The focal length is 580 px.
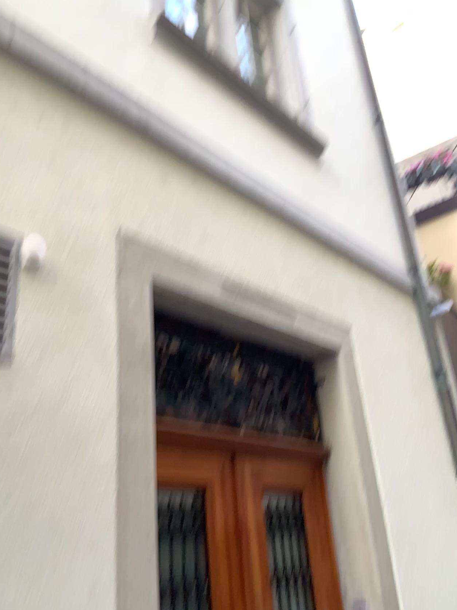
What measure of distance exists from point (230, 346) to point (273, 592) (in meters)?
1.33

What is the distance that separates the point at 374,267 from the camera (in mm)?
4730

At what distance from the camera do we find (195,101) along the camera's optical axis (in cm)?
355

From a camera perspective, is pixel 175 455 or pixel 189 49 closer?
pixel 175 455

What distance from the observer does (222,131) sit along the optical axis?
3671 millimetres

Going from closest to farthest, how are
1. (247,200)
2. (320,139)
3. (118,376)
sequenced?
(118,376) < (247,200) < (320,139)

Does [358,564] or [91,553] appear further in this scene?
[358,564]

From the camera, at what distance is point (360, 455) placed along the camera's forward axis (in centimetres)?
358

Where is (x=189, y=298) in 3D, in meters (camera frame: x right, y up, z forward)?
(-0.20, 0.04, 2.94)

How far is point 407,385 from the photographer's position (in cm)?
452

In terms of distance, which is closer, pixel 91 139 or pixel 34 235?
pixel 34 235

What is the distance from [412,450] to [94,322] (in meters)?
2.76

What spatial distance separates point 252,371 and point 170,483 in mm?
901

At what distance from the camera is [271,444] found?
3.28 meters

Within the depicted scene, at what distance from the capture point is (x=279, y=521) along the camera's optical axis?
3296 mm

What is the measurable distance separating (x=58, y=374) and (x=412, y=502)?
8.99 ft

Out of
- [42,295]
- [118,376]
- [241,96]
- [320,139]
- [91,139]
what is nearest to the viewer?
[42,295]

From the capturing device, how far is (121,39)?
3.21 metres

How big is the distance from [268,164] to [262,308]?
46.0 inches

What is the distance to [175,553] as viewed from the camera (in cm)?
274

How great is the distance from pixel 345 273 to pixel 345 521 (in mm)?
1762

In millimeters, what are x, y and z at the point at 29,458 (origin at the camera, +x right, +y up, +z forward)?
(-664, -511, 1950)

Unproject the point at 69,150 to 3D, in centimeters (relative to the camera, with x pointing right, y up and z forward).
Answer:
(-70, 68, 260)
